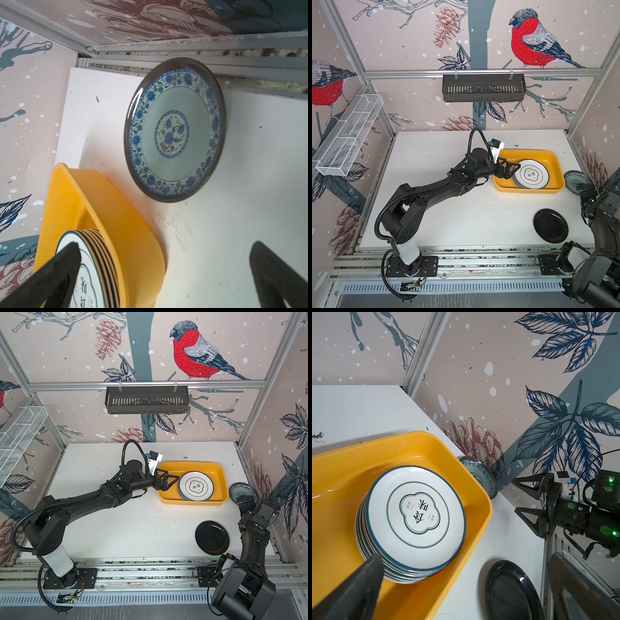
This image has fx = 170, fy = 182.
Is the blue-green plate at pixel (174, 130) positioned less than 320 mm from the arm's fingertips?

Yes.

